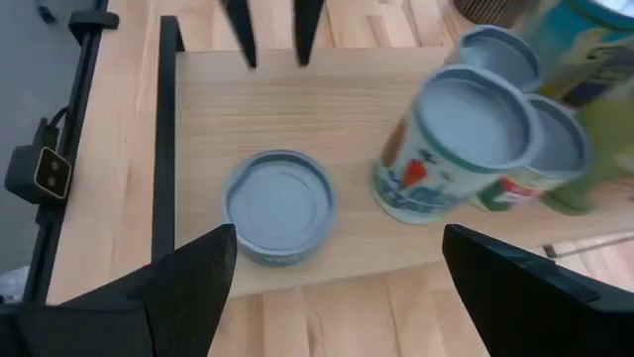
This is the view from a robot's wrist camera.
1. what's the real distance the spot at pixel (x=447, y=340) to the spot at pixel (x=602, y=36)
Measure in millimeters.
291
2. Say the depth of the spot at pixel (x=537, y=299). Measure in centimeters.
6.9
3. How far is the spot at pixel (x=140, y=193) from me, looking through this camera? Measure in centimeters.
35.0
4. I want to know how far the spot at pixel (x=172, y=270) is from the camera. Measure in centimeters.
7.1
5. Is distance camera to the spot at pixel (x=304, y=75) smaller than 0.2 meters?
No
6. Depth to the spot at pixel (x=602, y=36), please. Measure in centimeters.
20.6
